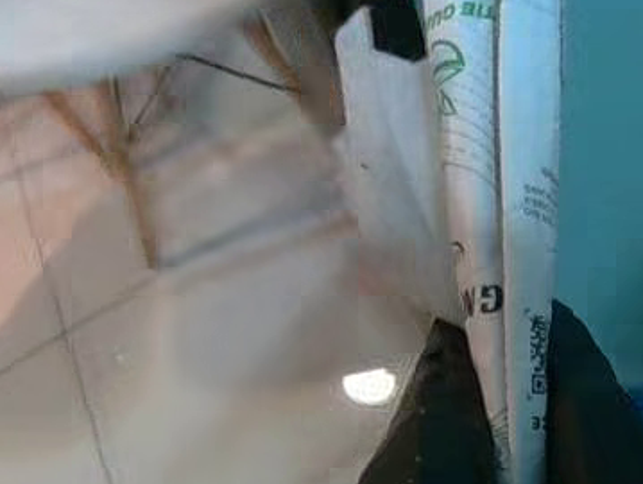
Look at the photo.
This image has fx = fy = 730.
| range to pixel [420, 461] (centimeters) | 6.4 |
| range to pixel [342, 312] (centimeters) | 94.9 |
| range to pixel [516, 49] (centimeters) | 7.8 |
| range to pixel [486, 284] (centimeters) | 7.4 |
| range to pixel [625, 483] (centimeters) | 6.1 |
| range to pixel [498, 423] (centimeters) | 7.1 |
